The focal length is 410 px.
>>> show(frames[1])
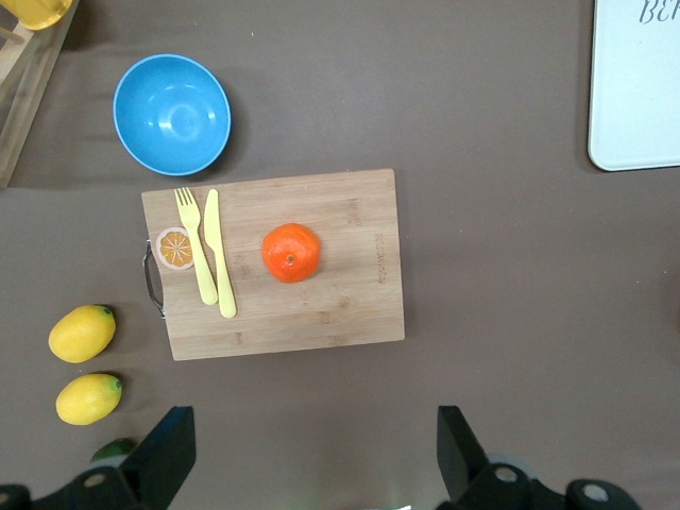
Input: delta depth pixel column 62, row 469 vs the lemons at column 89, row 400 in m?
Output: 0.081
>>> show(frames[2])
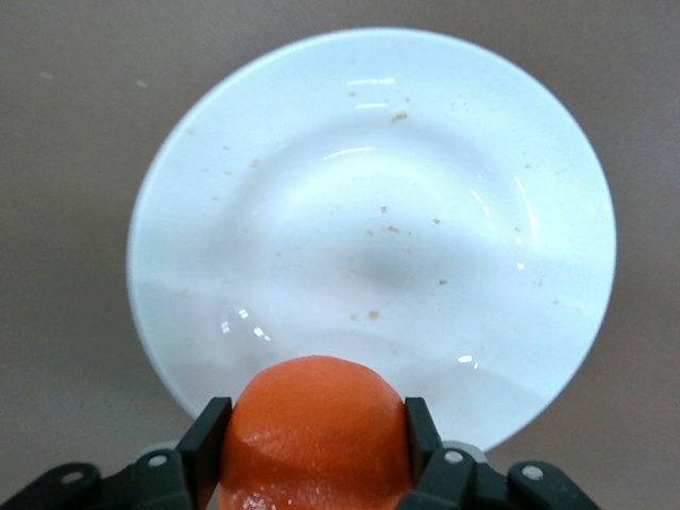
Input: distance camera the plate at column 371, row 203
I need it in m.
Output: 0.197
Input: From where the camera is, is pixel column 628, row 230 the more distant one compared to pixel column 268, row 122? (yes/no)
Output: Yes.
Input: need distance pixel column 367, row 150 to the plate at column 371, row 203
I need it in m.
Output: 0.025
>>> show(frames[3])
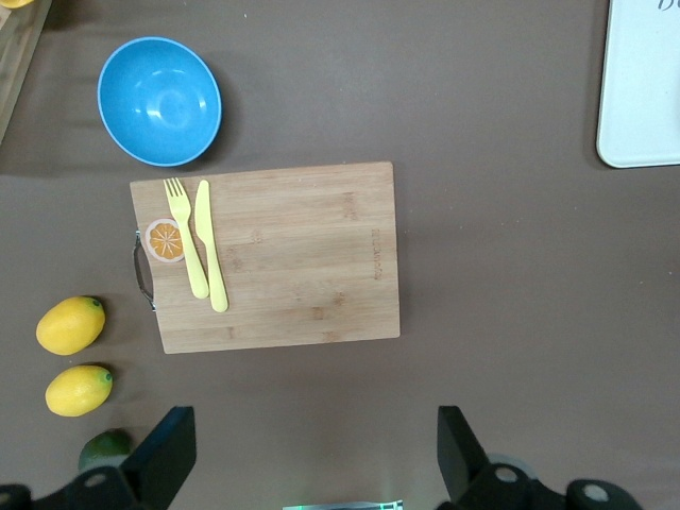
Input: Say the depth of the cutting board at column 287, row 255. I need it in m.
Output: 0.537
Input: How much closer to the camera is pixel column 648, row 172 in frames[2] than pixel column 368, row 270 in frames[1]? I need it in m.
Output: 0.344
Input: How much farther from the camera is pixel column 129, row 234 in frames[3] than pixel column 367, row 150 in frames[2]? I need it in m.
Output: 0.348
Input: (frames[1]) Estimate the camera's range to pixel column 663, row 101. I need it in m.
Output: 0.533
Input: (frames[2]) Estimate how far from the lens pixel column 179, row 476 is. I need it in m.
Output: 0.104
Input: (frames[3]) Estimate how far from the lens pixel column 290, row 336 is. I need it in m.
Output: 0.567
